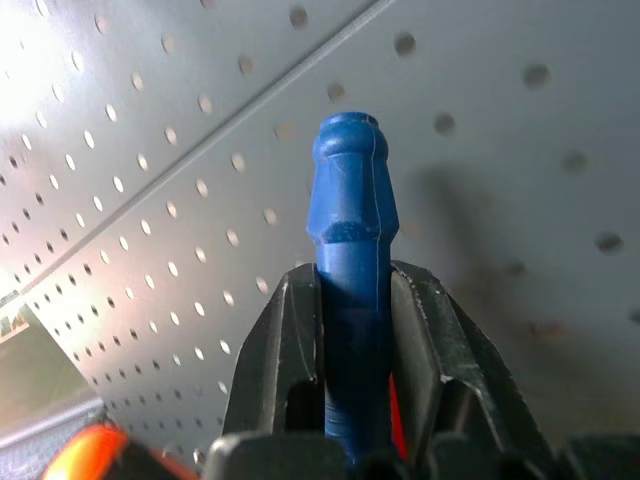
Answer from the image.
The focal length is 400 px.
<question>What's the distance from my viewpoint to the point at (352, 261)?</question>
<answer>about 89 millimetres</answer>
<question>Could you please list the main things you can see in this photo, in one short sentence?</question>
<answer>I can see a blue handle-like object between black gripper fingers, a grey perforated panel, and a blurry orange and black object at the lower left.</answer>
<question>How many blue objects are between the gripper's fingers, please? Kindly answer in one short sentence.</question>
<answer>There is one blue object between the gripper's fingers.</answer>
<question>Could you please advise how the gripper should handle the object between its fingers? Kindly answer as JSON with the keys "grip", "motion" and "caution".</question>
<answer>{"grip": "close the fingers evenly on opposite sides and hold firmly without crushing", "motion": "move slowly and smoothly, keeping the object steady", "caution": "avoid knocking it against the perforated panel"}</answer>
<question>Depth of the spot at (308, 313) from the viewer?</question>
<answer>about 75 millimetres</answer>
